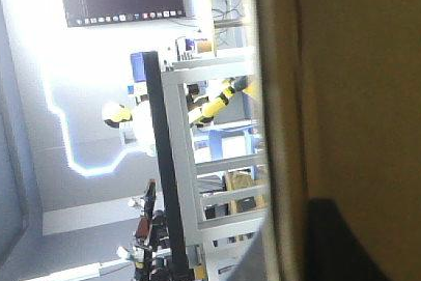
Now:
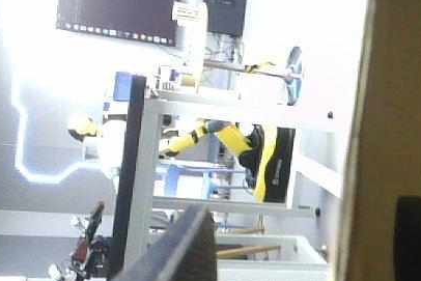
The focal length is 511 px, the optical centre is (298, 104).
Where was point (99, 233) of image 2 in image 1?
[157, 209]
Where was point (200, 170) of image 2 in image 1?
[239, 129]
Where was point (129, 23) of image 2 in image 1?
[135, 4]
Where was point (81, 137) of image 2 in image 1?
[117, 124]
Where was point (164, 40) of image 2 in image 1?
[173, 13]
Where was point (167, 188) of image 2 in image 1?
[213, 152]
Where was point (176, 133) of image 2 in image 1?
[206, 99]
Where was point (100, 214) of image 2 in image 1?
[153, 191]
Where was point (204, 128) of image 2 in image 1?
[231, 87]
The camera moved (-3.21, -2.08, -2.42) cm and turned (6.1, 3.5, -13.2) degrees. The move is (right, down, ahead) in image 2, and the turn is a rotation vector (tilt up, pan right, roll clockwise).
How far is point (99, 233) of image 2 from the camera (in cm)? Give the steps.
In image 1: (157, 209)
Lens distortion: small
Without the rotation = (157, 209) rotated by (-6.1, -3.5, 13.2) degrees = (91, 229)
Shift in x = 91 − 99 = -8 px, too small to triangulate
Depth by eye ≈ 236.2 cm
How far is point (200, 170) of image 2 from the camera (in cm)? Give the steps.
In image 1: (239, 129)
Lens distortion: small
Without the rotation = (239, 129) rotated by (-6.1, -3.5, 13.2) degrees = (196, 166)
Shift in x = 196 − 200 = -4 px, too small to triangulate
Depth by eye ≈ 485.4 cm
